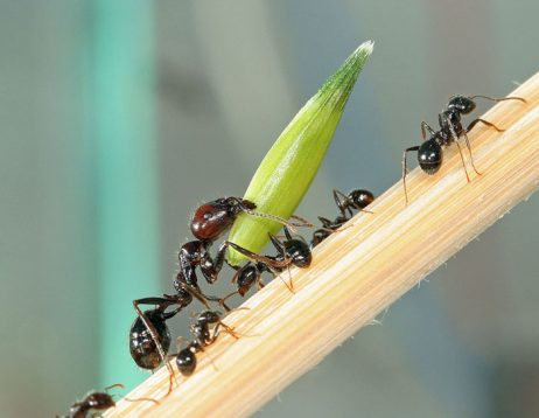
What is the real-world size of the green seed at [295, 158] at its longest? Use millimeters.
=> 12 mm
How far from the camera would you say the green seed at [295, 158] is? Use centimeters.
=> 4.7 cm
